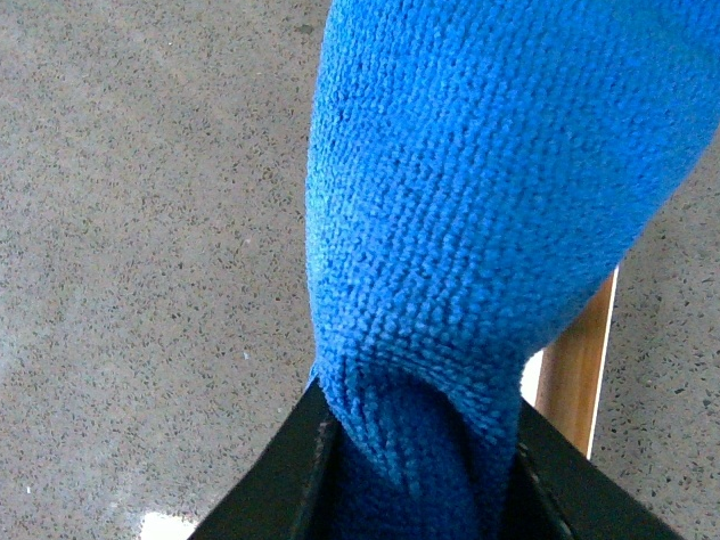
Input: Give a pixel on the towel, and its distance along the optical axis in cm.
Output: column 484, row 201, 7 centimeters
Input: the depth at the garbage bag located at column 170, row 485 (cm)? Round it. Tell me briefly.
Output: I can't see the garbage bag here.
